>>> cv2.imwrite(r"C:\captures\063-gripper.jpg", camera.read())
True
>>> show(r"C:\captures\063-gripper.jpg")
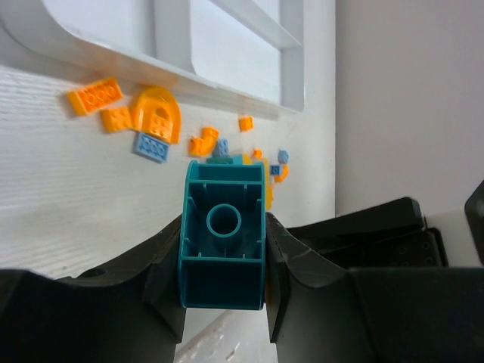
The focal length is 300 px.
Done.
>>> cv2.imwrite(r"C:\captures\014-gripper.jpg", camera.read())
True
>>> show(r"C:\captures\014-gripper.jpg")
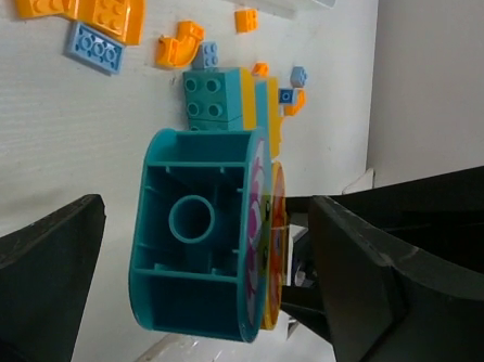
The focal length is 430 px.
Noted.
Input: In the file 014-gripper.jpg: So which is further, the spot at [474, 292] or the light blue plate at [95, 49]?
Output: The light blue plate at [95, 49]
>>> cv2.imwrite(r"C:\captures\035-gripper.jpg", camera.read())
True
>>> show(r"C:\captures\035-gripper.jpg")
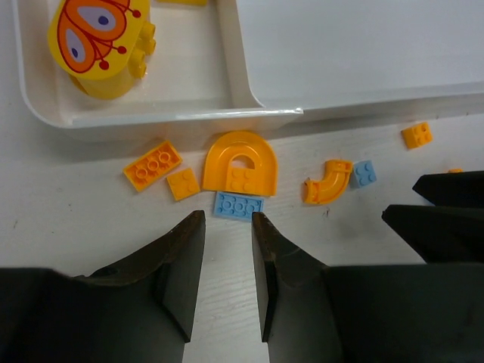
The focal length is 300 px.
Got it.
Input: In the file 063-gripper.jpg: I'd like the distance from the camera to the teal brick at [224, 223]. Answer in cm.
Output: 13 centimetres
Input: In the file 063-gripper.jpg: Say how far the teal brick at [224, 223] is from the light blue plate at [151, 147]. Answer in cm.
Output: 13 centimetres
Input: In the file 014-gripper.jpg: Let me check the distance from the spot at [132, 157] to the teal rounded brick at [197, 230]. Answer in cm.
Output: 12 centimetres
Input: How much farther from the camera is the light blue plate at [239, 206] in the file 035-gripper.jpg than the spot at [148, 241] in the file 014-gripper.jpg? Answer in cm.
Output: 7 centimetres
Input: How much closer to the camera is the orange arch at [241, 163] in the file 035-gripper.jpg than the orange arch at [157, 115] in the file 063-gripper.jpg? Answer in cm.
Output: 5 centimetres
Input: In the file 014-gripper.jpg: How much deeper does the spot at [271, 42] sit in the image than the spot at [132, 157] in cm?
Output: 13 centimetres
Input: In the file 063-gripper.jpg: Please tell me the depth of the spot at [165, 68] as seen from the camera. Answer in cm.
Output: 19 centimetres
